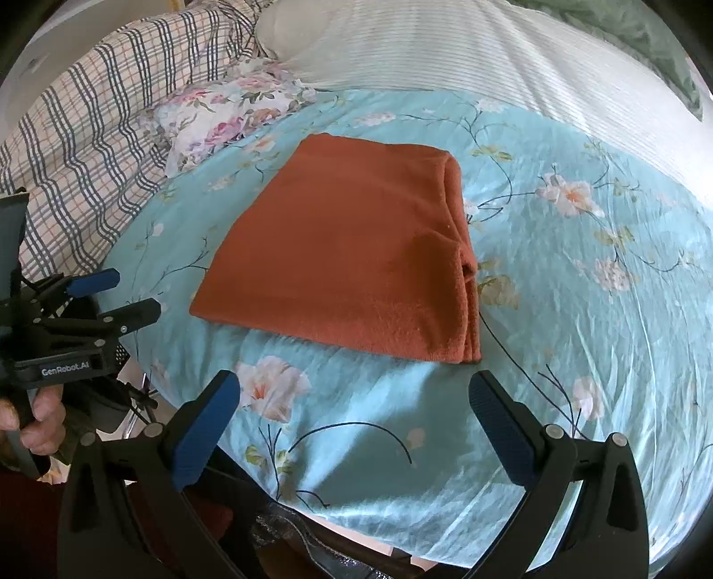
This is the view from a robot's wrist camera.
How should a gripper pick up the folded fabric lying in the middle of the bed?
Pinch it gently by a folded edge and lift slowly so that it stays folded.
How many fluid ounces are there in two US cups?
16 fluid ounces
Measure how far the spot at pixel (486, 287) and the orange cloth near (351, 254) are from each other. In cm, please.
approximately 12.1 cm
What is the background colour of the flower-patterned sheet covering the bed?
The sheet has a light blue background.
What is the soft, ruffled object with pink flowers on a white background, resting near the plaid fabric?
Pillow
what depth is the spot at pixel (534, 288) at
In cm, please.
approximately 20.1 cm
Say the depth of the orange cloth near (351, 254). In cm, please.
approximately 22.1 cm
